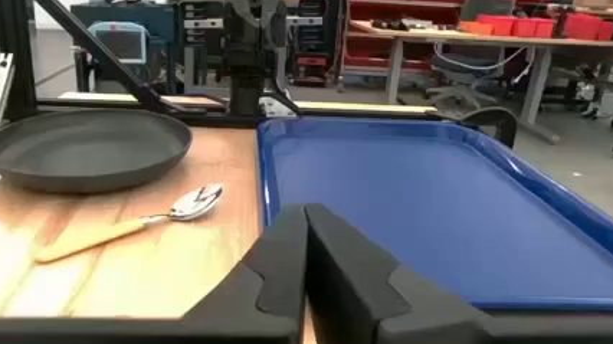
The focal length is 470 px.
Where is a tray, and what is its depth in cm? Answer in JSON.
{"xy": [478, 223], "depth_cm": 50.3}
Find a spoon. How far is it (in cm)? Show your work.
Location: (193, 205)
Opposite edges: (35, 255), (221, 195)
Size in the image = √((221 - 35)² + (255 - 195)²) = 195 px
Physical size ≈ 18.3 cm
Distance = focal length × physical size / size in the image = 470 × 18.3 / 195 = 44.1 cm
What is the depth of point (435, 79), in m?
4.726
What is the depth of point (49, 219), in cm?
46.1
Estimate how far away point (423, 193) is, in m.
0.565
